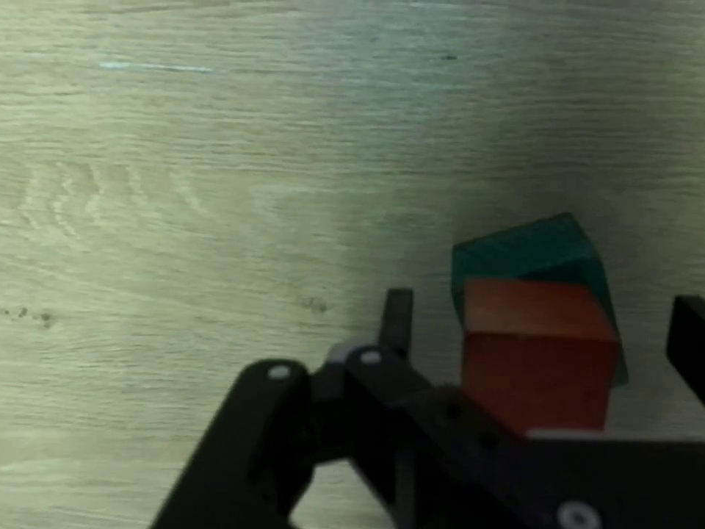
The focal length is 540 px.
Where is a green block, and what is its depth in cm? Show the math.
Location: (512, 251)
Edges: (451, 263), (605, 275)
Size in the image = sqrt((605 - 451)^2 + (275 - 263)^2) = 154 px
Real size ≈ 5.4 cm
Depth = focal length * real size / size in the image = 540 * 5.4 / 154 = 18.9 cm
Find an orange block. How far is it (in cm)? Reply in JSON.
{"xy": [541, 371], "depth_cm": 14.9}
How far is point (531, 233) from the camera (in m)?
0.210
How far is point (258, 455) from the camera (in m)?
0.088
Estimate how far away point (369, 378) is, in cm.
11.1
